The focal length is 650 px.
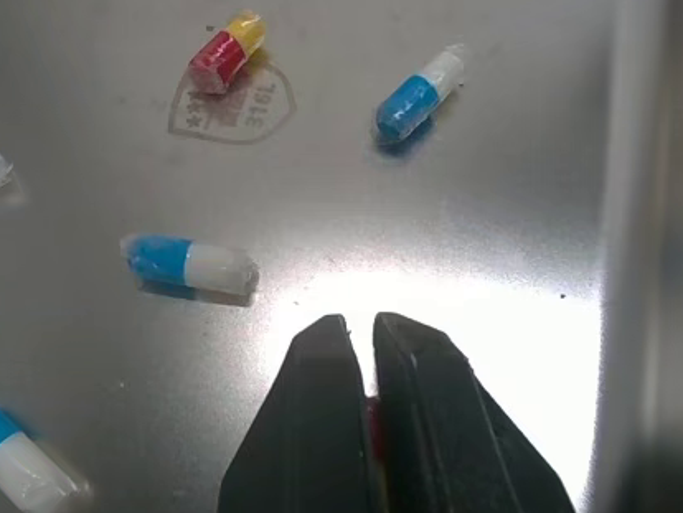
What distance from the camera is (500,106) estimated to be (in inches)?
4.87

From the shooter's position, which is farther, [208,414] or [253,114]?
[253,114]

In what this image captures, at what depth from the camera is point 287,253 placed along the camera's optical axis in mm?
113

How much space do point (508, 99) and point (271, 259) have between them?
0.054m

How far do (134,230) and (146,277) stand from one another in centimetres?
1.1

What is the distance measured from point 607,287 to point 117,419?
82 millimetres

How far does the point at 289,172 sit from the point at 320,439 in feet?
0.200

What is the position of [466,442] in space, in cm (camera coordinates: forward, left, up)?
(7.0, -1.3, -2.0)

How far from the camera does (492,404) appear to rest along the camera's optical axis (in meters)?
0.077

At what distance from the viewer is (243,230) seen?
0.377ft

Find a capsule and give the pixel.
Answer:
(372,423)

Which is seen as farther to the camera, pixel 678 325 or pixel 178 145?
pixel 178 145

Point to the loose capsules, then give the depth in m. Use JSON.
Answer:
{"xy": [190, 261], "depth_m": 0.106}

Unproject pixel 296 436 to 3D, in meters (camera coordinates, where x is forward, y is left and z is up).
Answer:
(0.071, 0.005, -0.020)

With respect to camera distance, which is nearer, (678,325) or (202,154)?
(678,325)

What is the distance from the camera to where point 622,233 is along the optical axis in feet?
0.367

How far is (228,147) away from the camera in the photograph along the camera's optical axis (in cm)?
12.2

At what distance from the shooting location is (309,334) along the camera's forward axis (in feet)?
0.323

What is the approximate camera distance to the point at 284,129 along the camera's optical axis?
123 millimetres
